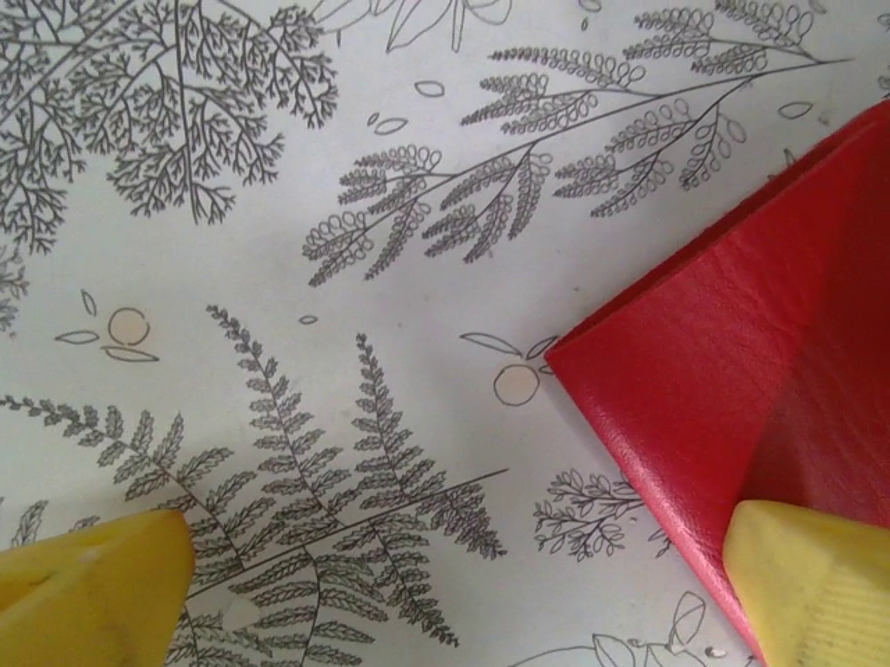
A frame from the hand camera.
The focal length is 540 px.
TCP correction for the wallet: 2 inches to the right, then 1 inch up
